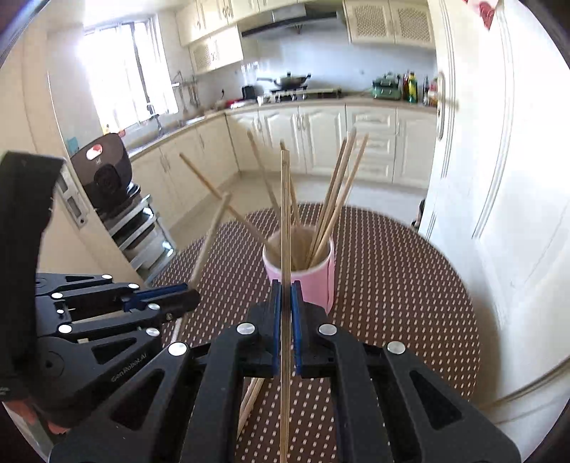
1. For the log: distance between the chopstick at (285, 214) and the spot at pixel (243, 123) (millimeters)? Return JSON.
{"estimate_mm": 2073}
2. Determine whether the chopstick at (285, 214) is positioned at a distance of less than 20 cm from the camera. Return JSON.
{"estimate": true}
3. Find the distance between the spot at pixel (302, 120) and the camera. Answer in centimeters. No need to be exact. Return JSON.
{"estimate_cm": 165}
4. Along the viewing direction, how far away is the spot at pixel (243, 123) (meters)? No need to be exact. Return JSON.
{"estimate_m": 1.88}
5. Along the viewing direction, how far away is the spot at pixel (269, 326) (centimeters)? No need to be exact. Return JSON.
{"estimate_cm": 8}
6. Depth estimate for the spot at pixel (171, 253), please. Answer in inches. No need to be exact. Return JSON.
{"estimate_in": 39}
